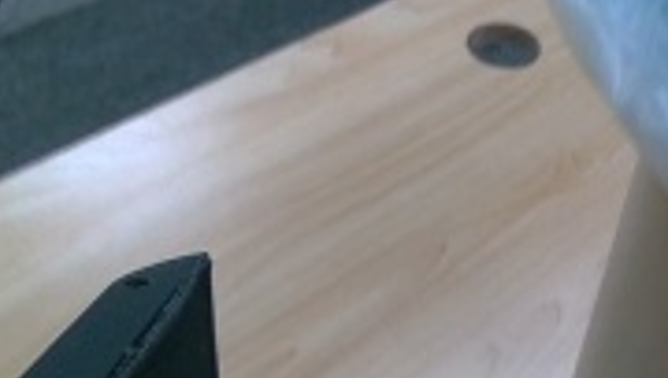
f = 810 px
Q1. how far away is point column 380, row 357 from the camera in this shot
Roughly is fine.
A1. Approximately 37 cm.

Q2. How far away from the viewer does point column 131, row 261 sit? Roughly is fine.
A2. That's 42 cm.

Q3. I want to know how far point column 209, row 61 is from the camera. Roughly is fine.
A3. Looks like 158 cm.

